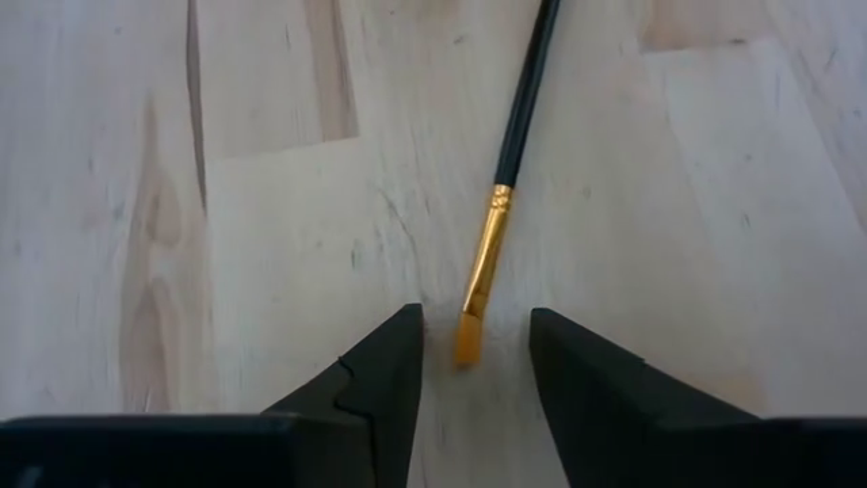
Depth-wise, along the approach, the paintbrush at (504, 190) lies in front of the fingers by 0.014 meters.
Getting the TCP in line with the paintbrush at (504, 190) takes 0.007 meters right and 0.031 meters up.
